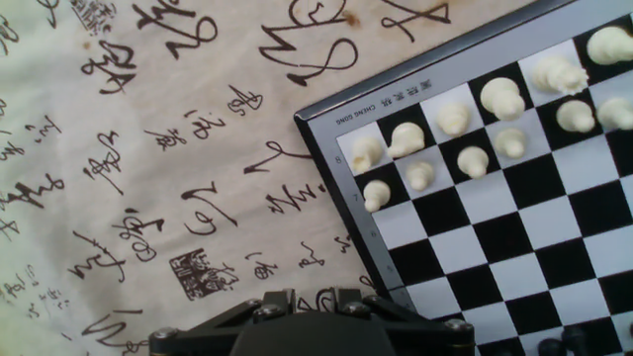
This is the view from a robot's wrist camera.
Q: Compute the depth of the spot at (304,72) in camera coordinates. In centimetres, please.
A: Approx. 23.3 cm.
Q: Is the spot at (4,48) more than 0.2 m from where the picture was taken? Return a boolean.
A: True
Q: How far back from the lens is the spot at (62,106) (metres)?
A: Approx. 0.274 m.
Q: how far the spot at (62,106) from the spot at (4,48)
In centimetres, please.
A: Approx. 4.9 cm.
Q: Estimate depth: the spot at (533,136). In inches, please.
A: Approx. 8.0 in.
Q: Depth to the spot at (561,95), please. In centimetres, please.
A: Approx. 19.5 cm.
